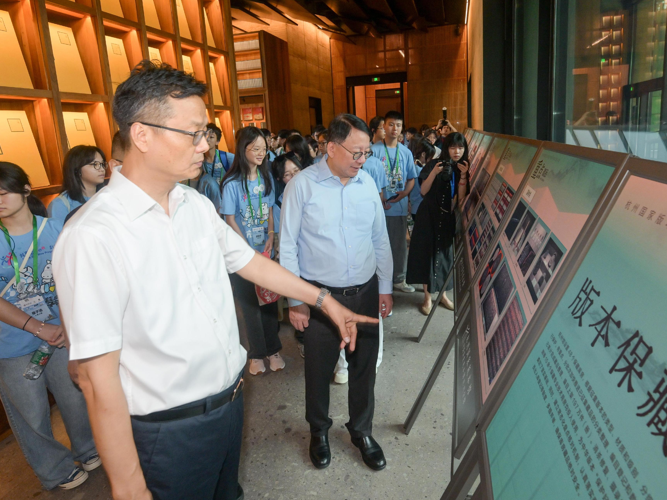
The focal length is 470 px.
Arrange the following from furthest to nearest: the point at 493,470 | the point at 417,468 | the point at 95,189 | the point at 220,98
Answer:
the point at 220,98 → the point at 95,189 → the point at 417,468 → the point at 493,470

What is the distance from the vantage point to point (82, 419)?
2408mm

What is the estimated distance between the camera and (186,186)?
1.40 m

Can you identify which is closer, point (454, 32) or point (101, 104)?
point (101, 104)

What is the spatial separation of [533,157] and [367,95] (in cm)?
1826

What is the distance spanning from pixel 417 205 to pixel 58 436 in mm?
3817

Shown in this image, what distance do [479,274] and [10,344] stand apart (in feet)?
7.01

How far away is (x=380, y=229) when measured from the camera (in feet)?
7.80

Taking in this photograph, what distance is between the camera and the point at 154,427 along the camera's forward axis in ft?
4.02

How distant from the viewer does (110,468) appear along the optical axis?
106 centimetres

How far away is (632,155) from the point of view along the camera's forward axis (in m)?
0.82

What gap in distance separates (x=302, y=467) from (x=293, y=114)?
42.6 ft

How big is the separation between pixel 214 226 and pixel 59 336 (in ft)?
4.05

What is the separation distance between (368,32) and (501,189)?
16.8 metres

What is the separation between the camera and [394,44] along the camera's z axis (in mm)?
17103

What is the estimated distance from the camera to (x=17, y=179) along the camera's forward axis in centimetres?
220

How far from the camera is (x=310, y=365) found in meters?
2.30

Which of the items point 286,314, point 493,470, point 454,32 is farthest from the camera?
point 454,32

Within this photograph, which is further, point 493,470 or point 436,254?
point 436,254

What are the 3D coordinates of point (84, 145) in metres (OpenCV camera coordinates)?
(-1.45, -0.61, 2.75)

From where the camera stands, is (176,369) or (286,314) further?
(286,314)

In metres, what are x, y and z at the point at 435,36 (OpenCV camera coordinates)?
(3.57, -7.49, 16.50)

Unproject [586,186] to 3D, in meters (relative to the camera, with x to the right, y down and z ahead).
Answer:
(0.54, -0.13, 0.99)
